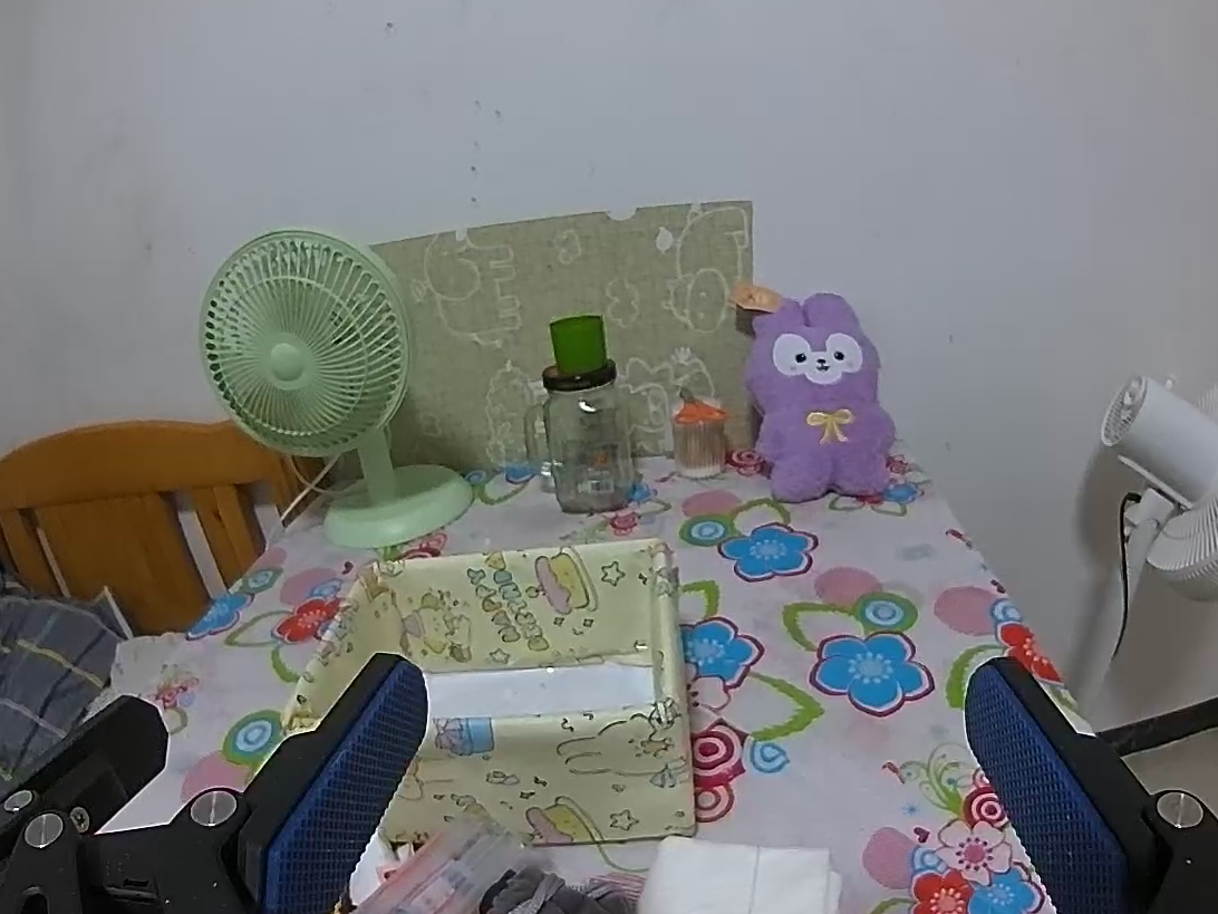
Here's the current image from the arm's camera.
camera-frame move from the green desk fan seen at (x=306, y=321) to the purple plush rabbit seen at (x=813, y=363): 44cm to the right, 2cm down and 16cm forward
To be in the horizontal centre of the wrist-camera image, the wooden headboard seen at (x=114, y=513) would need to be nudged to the right.
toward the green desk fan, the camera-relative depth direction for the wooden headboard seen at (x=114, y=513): closer
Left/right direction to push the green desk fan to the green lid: right.
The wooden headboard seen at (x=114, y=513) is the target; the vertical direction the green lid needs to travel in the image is down.
